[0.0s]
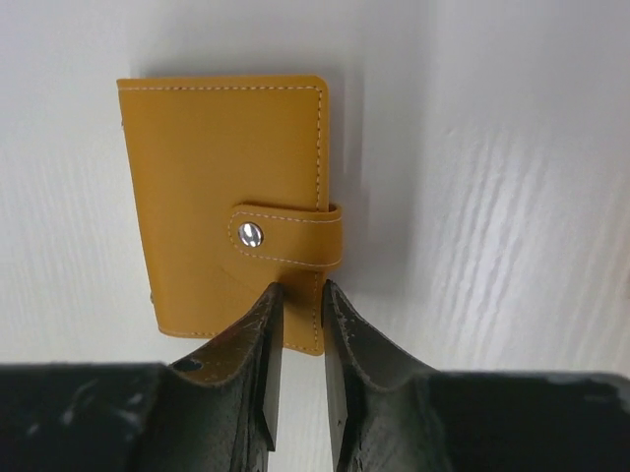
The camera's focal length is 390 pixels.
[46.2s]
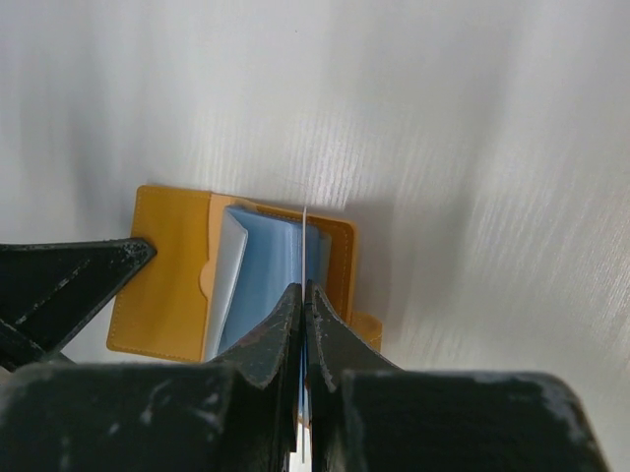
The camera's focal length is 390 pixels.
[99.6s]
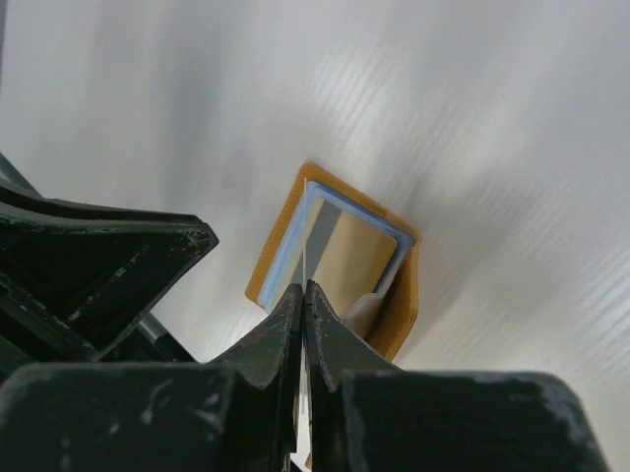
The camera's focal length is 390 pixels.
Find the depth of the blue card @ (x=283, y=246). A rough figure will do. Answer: 246 mm
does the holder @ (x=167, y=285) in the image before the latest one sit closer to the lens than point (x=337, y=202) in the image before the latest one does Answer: No
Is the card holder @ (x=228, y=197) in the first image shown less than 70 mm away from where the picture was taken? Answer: No
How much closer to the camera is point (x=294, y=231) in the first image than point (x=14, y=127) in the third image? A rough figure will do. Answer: 265 mm
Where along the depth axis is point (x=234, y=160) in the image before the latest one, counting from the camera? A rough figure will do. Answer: 209 mm
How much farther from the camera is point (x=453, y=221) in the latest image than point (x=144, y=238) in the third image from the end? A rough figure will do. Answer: 46 mm
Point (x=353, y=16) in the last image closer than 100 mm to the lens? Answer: No
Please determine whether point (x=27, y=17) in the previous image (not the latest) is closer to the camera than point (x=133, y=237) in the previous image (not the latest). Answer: No
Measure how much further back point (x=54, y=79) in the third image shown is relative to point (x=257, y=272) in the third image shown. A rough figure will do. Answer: 78 mm
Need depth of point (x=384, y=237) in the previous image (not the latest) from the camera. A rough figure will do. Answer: 173 mm
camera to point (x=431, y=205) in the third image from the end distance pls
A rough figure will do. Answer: 131 mm
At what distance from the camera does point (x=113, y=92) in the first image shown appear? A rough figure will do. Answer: 145 mm
